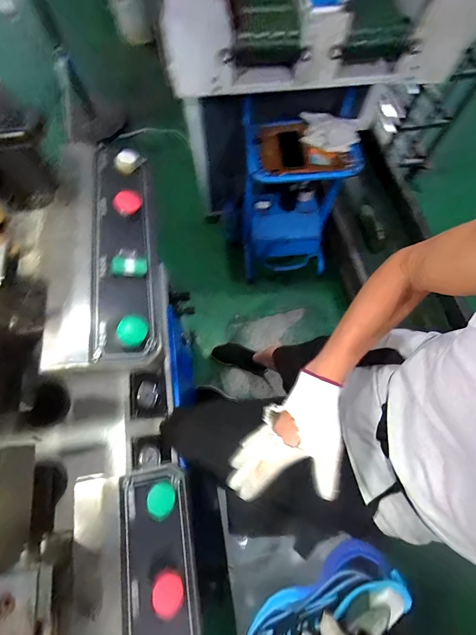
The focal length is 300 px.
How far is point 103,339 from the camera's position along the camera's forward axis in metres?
0.426

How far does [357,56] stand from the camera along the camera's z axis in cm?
77.8

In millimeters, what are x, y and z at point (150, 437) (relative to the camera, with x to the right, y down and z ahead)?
(-185, 254, 637)

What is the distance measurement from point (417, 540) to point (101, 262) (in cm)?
64.0

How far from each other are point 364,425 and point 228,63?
0.877 meters

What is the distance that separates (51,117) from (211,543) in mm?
2459

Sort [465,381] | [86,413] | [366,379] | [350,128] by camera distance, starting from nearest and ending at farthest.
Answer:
[465,381]
[366,379]
[86,413]
[350,128]

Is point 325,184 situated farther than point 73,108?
No

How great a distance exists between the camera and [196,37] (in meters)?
0.697

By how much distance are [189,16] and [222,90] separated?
0.555 ft

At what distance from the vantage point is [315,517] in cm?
53.3

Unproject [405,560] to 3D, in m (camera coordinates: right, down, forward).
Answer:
(0.258, 0.375, 0.465)

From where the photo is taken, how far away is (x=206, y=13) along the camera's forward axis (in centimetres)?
65.0

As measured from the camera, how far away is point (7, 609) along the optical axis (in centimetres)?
30.6

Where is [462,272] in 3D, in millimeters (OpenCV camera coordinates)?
(227, -46, 304)

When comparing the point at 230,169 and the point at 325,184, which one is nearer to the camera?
the point at 325,184

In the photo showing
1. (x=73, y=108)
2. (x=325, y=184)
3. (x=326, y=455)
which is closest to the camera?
(x=326, y=455)

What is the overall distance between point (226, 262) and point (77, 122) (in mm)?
1358

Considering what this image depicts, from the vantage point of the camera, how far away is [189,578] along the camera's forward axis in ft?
1.422

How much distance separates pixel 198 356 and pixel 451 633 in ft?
3.509

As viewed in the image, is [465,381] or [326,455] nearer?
[465,381]

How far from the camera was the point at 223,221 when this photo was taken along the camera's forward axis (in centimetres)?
181.0

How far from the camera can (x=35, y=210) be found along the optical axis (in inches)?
19.34
